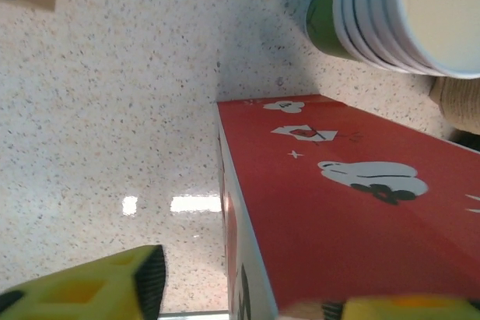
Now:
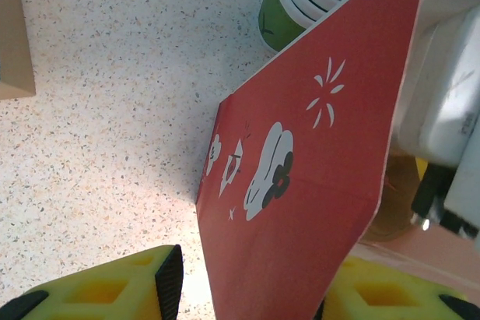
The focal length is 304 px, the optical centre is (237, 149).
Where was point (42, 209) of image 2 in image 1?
[39, 127]
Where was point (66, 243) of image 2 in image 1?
[56, 164]
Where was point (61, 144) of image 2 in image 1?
[69, 71]
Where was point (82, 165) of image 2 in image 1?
[86, 98]
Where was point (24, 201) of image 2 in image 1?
[24, 114]
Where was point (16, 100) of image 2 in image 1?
[33, 11]
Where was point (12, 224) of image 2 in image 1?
[10, 132]
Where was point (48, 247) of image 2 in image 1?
[39, 162]
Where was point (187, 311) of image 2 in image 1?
hidden
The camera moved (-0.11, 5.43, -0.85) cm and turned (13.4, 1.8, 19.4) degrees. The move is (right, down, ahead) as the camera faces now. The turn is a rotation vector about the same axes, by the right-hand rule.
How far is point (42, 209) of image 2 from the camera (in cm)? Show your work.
Same point in image 1: (39, 127)
Lens distortion: small
Corrected for the turn = (39, 127) rotated by (-13.4, -1.8, -19.4) degrees = (34, 271)
Disparity in y = 271 − 209 = 62 px
Pixels from centre = 271 − 149 = 122 px
Depth = (focal length × move down − pixels from centre × move ahead) ÷ disparity = (304 × 5.43 − 122 × (-0.85)) ÷ 62 = (1650.72 − (-103.7)) ÷ 62 = 1754.42 ÷ 62 = 28.3 cm
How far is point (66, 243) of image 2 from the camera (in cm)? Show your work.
Same point in image 1: (56, 164)
Lens distortion: small
Corrected for the turn = (56, 164) rotated by (-13.4, -1.8, -19.4) degrees = (60, 305)
Disparity in y = 305 − 243 = 62 px
Pixels from centre = 305 − 149 = 156 px
Depth = (focal length × move down − pixels from centre × move ahead) ÷ disparity = (304 × 5.43 − 156 × (-0.85)) ÷ 62 = (1650.72 − (-132.6)) ÷ 62 = 1783.32 ÷ 62 = 28.8 cm
